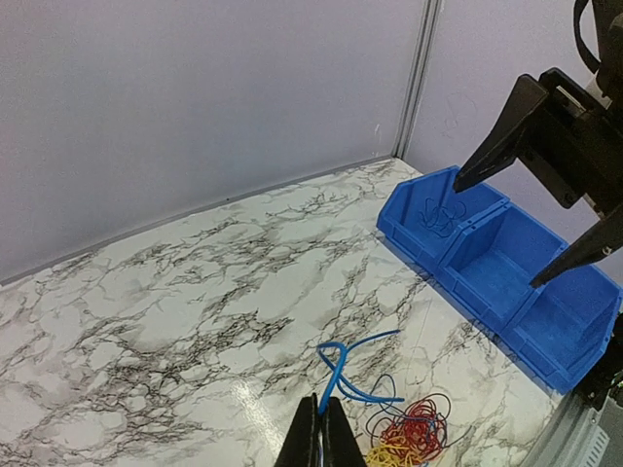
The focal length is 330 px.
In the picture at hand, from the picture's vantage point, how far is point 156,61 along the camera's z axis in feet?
1.468

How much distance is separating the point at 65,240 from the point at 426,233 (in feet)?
2.423

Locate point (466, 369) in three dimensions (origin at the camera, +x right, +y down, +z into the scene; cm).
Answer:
(22.4, 19.3, 43.3)

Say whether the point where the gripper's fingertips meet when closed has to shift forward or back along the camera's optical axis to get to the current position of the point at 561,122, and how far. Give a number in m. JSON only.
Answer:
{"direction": "forward", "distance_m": 0.059}

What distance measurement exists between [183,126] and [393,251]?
1.514 ft

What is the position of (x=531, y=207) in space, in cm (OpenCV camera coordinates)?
(51.8, -7.9, 67.7)

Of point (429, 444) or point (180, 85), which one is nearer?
point (429, 444)

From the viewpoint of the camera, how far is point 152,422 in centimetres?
33.4

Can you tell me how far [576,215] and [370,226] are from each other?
48.4 cm

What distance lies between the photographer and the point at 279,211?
0.677 meters

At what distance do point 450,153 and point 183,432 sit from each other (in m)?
0.872

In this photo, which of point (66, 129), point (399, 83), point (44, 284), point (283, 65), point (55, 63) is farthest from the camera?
point (399, 83)

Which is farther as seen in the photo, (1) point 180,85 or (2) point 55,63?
(1) point 180,85

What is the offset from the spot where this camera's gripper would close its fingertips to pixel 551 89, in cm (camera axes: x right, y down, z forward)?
(13.7, -14.2, 5.3)

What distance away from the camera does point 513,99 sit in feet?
0.480

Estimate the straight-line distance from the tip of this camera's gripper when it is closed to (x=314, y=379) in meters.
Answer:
0.345

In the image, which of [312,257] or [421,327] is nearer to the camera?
[421,327]

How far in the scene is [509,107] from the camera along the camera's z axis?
0.147 metres

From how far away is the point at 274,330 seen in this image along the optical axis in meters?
0.464

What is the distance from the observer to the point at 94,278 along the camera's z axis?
0.490 metres

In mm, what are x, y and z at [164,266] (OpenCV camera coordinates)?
(-268, 45, 534)

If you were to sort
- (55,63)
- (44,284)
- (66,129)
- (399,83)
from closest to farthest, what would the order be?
(55,63)
(66,129)
(44,284)
(399,83)

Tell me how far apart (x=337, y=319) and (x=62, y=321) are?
45.2 centimetres

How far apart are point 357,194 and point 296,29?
39.0 centimetres

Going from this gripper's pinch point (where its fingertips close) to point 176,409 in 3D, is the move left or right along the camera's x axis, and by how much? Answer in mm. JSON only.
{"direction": "left", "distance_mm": 180}

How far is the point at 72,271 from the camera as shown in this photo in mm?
493

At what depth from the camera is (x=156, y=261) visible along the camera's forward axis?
539mm
